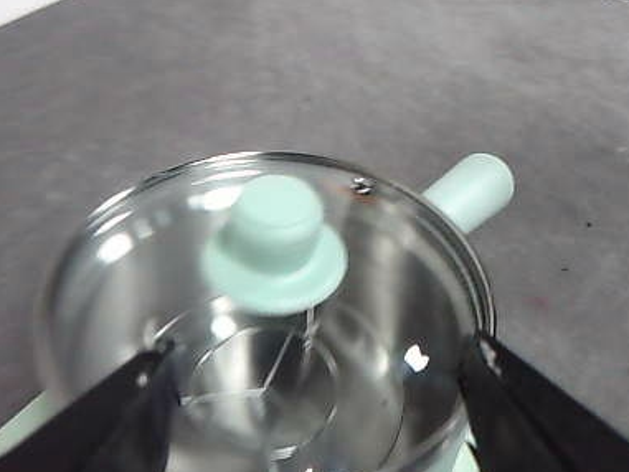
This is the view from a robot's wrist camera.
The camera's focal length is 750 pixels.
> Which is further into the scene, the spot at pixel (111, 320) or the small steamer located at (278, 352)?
The small steamer located at (278, 352), I'd say.
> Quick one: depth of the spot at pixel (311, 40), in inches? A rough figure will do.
About 28 inches.
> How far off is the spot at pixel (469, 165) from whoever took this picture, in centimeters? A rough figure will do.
It's roughly 38 centimeters from the lens.
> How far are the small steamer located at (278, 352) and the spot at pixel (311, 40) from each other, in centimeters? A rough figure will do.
Best guess: 43 centimeters.
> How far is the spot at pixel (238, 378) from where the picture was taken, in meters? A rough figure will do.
0.32 meters, roughly.
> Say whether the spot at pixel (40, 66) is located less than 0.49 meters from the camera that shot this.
No.
